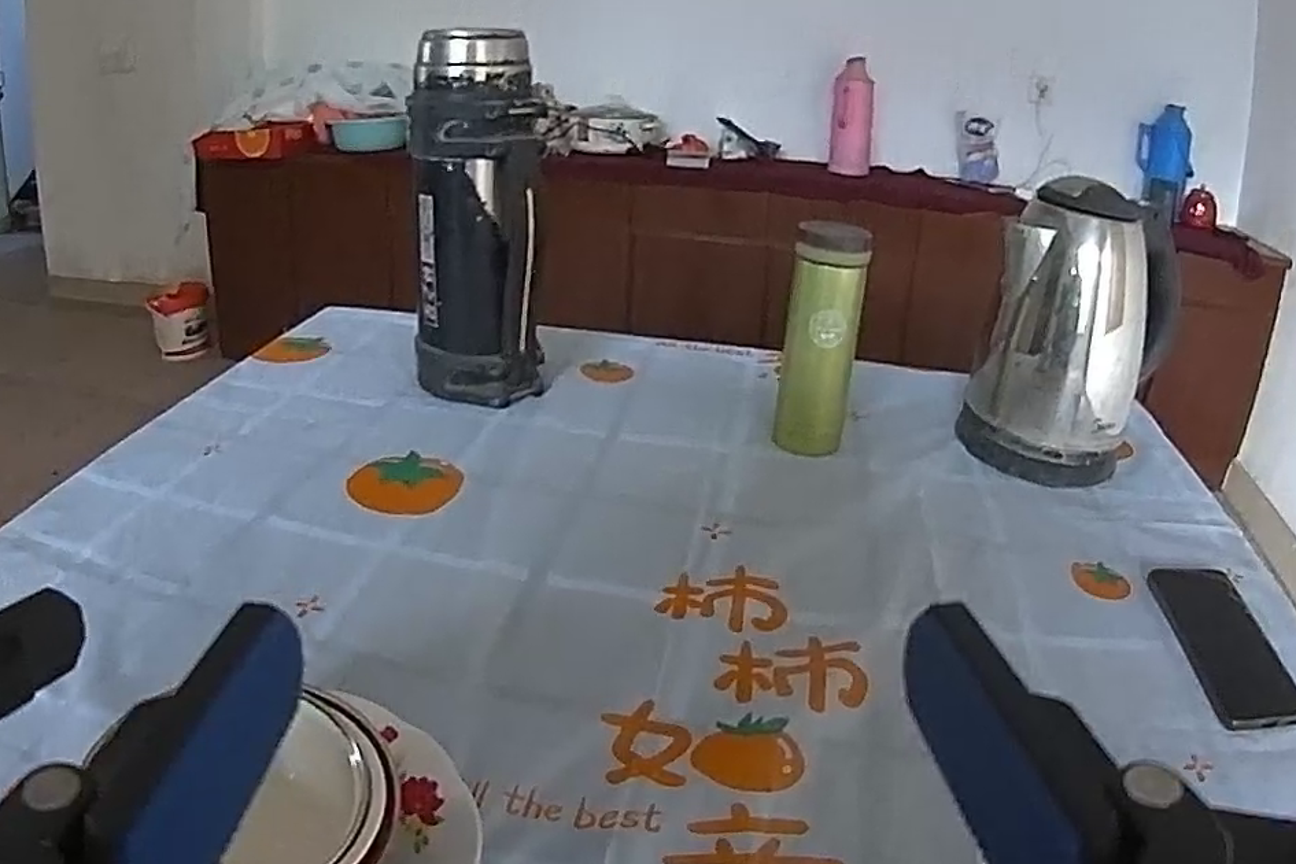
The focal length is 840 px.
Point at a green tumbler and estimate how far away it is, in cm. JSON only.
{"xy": [831, 248], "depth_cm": 62.3}
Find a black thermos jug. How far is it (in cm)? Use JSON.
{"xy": [473, 113], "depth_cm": 66.0}
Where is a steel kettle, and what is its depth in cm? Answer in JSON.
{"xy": [1090, 268], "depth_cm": 59.5}
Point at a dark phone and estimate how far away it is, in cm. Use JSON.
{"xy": [1236, 663], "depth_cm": 40.1}
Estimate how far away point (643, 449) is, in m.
0.686
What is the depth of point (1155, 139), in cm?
216.4
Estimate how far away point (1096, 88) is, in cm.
221.8
